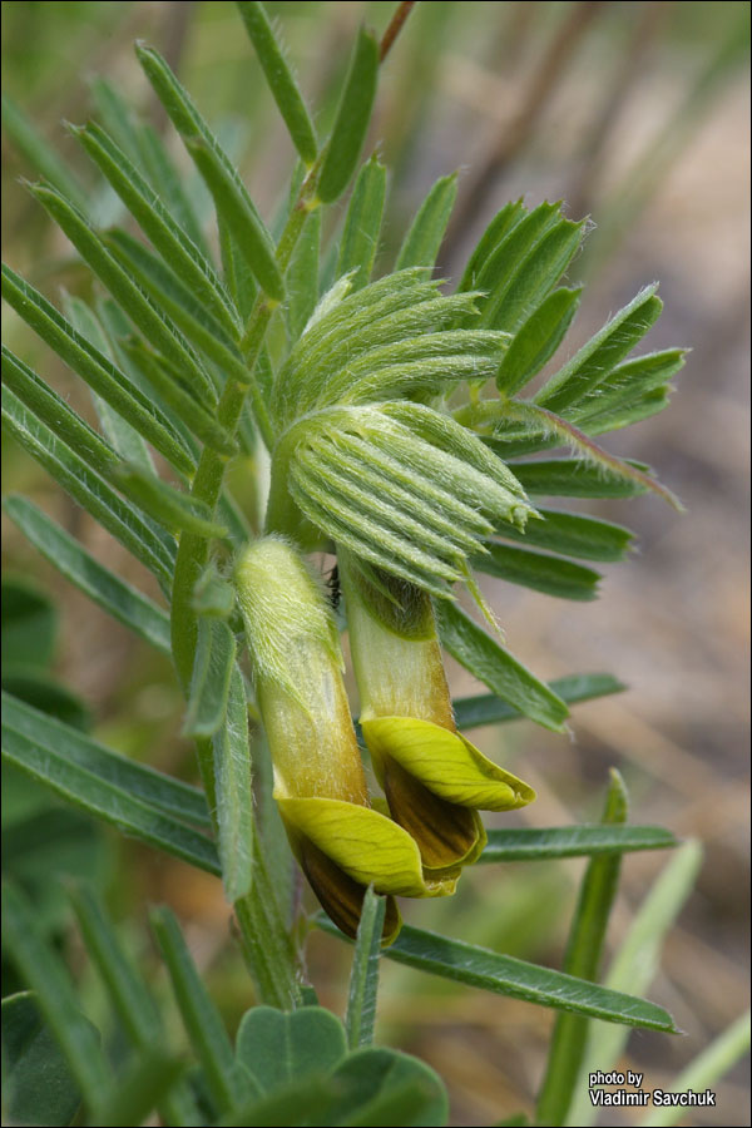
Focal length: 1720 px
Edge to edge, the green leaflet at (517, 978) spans 0.1 inches.
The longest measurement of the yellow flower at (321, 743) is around 1.0 inches.
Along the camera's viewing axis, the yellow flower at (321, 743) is 4.0 inches out.
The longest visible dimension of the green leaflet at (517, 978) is 0.9 inches.
